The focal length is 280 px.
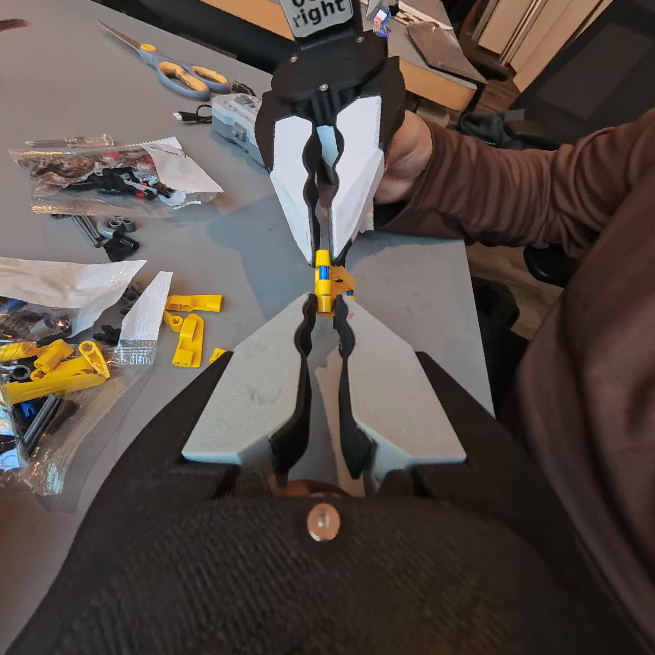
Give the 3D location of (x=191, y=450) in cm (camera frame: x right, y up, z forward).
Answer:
(-3.1, -2.8, 6.6)

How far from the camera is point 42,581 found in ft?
0.369

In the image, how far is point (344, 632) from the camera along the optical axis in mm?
39

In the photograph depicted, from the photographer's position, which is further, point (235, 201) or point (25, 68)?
point (25, 68)

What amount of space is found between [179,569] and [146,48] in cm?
54.2

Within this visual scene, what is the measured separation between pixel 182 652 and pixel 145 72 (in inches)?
20.81

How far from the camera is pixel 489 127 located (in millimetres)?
813

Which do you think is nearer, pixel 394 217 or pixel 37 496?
pixel 37 496

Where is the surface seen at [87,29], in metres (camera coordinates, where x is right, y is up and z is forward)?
(-0.322, 0.400, 0.374)

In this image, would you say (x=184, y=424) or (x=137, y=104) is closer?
(x=184, y=424)

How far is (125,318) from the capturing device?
16.1 centimetres

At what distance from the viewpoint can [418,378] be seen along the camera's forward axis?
0.278ft

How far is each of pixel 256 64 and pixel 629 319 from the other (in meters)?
0.645

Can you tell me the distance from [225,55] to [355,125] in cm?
54.1

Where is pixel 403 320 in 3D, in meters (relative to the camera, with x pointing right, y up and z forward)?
(0.065, 0.006, 0.242)

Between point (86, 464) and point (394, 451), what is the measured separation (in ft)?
0.496

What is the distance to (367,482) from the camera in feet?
0.530

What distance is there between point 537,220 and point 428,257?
125mm

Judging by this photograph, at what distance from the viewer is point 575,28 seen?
12.326ft

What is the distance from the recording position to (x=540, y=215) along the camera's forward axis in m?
0.300

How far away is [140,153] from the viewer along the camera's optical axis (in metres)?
0.240

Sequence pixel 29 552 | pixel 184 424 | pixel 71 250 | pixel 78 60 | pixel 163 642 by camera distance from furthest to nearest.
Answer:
pixel 78 60 → pixel 71 250 → pixel 29 552 → pixel 184 424 → pixel 163 642

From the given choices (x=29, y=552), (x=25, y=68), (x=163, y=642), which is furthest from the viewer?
(x=25, y=68)
